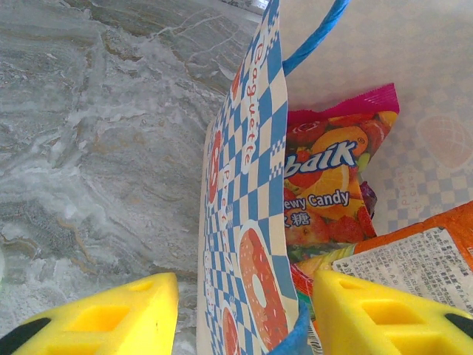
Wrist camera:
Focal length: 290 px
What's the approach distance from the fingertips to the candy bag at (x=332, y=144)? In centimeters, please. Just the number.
16.0

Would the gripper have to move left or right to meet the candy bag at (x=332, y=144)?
right

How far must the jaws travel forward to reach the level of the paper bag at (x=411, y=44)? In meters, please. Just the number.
0.152

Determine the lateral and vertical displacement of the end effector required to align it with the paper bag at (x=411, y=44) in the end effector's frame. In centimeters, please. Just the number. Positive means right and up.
+11.6, +7.0

